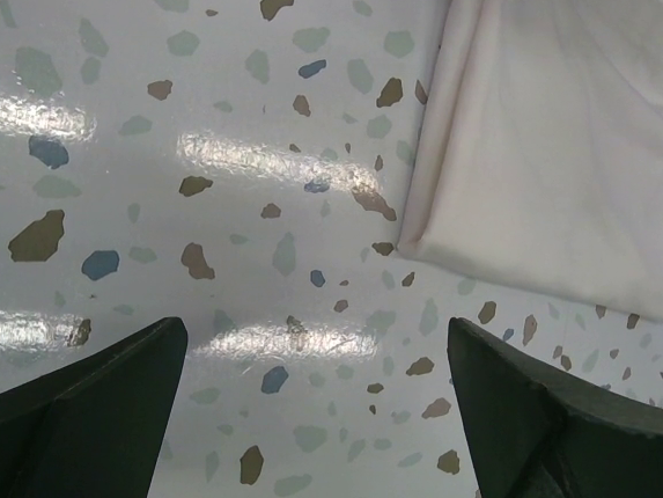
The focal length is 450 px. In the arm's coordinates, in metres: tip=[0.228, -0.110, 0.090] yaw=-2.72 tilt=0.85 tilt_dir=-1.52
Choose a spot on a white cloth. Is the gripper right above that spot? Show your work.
White cloth: at (557, 182)
Spot straight below the gripper: (257, 291)
Error right in the picture ~ 0.181 m
Error up in the picture ~ 0.060 m
Picture right, in the arm's axes = (cos(yaw), sin(yaw)) = (cos(-2.72), sin(-2.72)) = (-0.912, -0.409)
Picture up, in the arm's axes = (-sin(yaw), cos(yaw)) = (0.409, -0.912)
Move = error right * picture right + error up * picture up = 0.181 * (-0.912, -0.409) + 0.060 * (0.409, -0.912) = (-0.141, -0.129) m
Target = tip + move = (0.228, -0.110) + (-0.141, -0.129) = (0.087, -0.239) m
Length of the move = sqrt((-0.141)**2 + (-0.129)**2) = 0.191 m
Lined up (within 0.02 m)? 0.191 >= 0.02, so no
